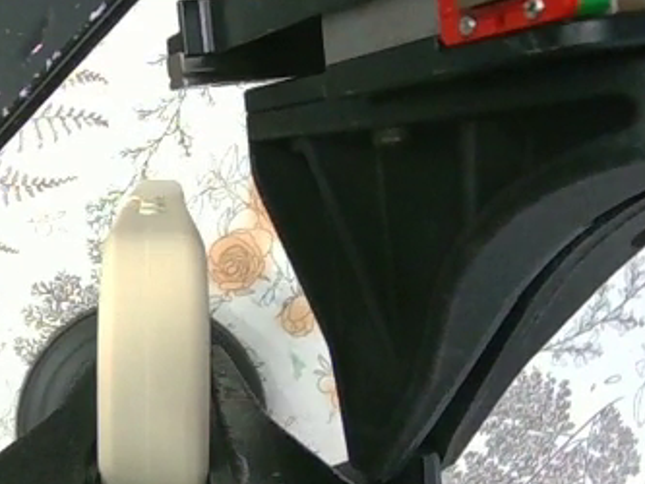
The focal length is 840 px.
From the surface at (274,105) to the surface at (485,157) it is 52 millimeters.
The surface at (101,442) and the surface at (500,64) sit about 58 millimeters from each other.
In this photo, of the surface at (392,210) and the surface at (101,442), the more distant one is the surface at (392,210).
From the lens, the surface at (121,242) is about 90 millimeters away.
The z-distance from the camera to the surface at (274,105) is 159 millimeters.
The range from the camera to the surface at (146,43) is 382 millimeters.
